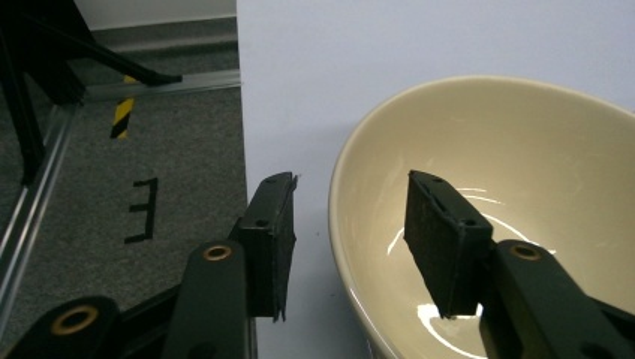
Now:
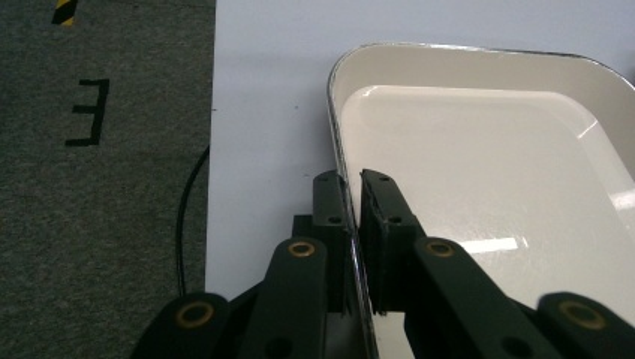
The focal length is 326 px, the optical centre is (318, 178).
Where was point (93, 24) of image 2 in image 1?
[142, 132]
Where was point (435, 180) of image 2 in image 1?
hidden
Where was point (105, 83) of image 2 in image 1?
[154, 181]
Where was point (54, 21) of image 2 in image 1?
[112, 136]
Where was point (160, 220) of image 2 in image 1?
hidden
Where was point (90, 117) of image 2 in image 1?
[144, 214]
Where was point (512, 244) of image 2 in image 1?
hidden
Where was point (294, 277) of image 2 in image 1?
on the gripper
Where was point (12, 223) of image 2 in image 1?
hidden
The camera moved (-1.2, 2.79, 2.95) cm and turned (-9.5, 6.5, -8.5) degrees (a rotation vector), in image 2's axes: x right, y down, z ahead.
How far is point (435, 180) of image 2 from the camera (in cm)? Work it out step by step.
Match in image 1: hidden, so can't triangulate
Depth ≈ 11.5 cm
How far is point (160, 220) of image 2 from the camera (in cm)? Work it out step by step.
Match in image 1: hidden, so can't triangulate
Depth ≈ 69.9 cm
